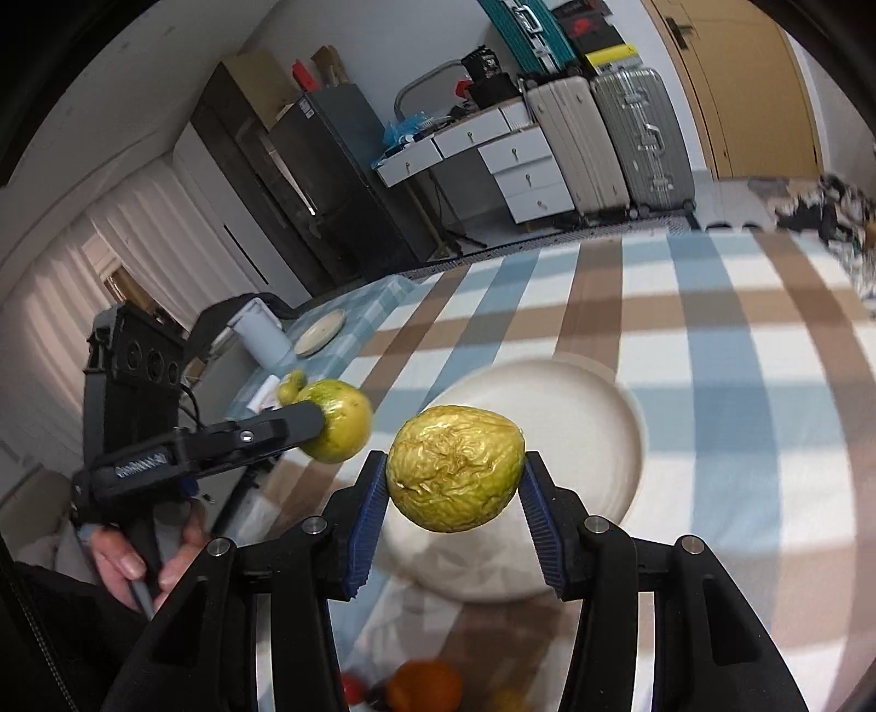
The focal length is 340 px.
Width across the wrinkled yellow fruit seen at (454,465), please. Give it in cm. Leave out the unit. 4.6
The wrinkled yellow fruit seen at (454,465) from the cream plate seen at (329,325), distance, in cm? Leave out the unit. 95.2
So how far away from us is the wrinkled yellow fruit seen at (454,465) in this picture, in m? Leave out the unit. 0.106
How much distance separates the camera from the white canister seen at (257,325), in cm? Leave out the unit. 99.5
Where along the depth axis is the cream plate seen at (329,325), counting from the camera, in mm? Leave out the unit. 960
